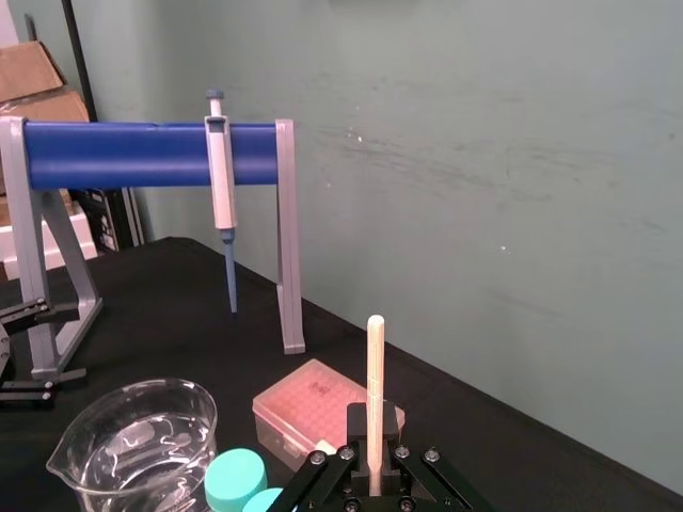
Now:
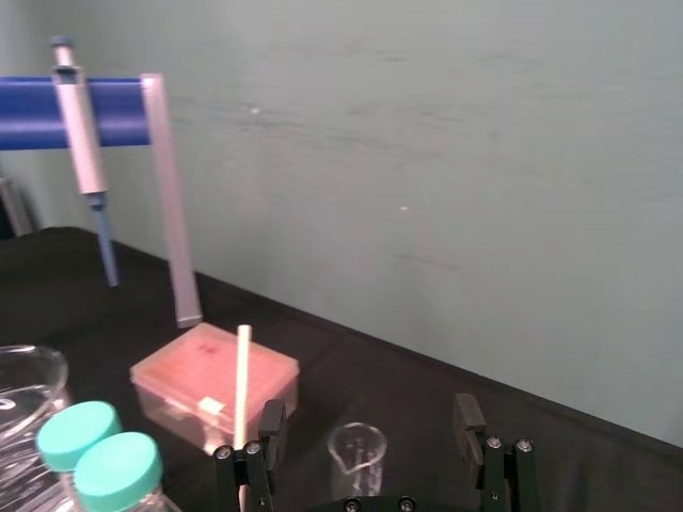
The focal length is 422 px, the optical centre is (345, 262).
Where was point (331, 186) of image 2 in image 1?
[429, 218]
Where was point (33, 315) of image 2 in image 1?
[159, 325]
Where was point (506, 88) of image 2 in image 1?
[634, 137]
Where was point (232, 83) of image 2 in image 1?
[340, 112]
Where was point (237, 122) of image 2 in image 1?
[341, 148]
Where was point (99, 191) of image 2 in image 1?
[232, 227]
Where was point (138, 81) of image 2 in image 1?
[272, 126]
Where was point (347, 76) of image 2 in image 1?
[458, 113]
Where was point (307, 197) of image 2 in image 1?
[404, 226]
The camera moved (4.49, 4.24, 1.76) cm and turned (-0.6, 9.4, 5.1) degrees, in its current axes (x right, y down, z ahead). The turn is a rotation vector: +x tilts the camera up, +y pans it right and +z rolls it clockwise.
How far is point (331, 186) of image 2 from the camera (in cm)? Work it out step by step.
Match in image 1: (429, 218)
Lens distortion: small
Corrected for the turn = (429, 218) rotated by (0.6, -9.4, -5.1) degrees = (354, 210)
Shift in y = 210 - 186 = 24 px
Pixels from centre = 210 - 262 = -52 px
Depth = (focal length * move down - pixels from centre * move ahead) / shift = (422 * 4.24 - (-52) * 1.76) / 24 = (1789.28 - (-91.52)) / 24 = 1880.8 / 24 = 78.4 cm
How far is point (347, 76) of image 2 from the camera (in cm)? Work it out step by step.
Match in image 1: (458, 113)
Lens distortion: small
Corrected for the turn = (458, 113) rotated by (0.6, -9.4, -5.1) degrees = (373, 106)
Shift in y = 106 - 76 = 30 px
Pixels from centre = 106 - 262 = -156 px
Depth = (focal length * move down - pixels from centre * move ahead) / shift = (422 * 4.24 - (-156) * 1.76) / 30 = (1789.28 - (-274.56)) / 30 = 2063.84 / 30 = 68.8 cm
